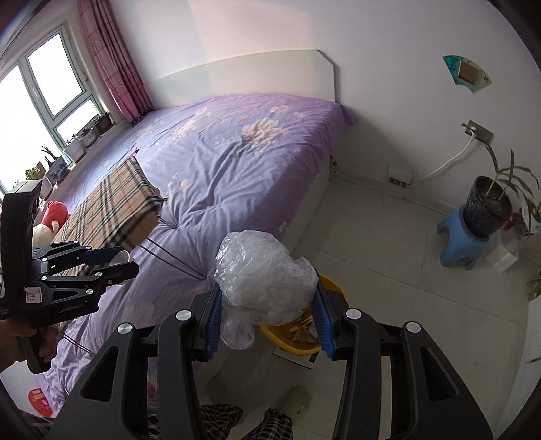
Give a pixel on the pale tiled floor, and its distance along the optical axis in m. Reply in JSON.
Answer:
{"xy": [389, 254], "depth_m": 0.898}

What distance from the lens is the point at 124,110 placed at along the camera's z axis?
139.9 cm

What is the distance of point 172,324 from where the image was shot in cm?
6.9

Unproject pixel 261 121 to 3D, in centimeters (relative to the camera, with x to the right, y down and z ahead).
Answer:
(-3.8, -47.0, 88.6)

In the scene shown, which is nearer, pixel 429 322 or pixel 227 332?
pixel 227 332

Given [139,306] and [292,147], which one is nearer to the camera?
[139,306]

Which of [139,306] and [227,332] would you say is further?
[139,306]

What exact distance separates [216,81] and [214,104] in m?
0.172

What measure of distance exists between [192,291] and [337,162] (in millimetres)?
1069

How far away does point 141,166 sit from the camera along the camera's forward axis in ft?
3.181

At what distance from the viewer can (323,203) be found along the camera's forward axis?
1154 millimetres

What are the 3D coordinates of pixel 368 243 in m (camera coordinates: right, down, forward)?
(0.493, 0.102, 0.956)

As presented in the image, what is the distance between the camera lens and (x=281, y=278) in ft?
0.322

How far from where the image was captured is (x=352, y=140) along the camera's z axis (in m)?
1.003

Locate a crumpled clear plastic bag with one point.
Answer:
(264, 271)

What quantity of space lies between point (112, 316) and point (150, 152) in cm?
98.9

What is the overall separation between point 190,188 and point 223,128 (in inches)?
16.64

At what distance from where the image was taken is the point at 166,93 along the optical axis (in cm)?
140.1

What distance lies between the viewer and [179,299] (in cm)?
45.5
